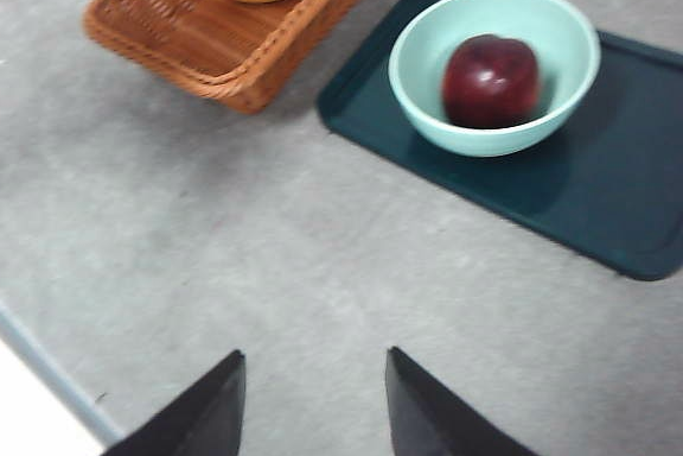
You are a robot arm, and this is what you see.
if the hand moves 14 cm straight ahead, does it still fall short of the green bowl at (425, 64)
Yes
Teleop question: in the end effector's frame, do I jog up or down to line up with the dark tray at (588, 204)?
Down
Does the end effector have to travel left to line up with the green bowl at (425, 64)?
No
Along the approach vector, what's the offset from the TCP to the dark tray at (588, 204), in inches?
8.3 in
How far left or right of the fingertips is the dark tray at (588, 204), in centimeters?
Right: 16.9 cm
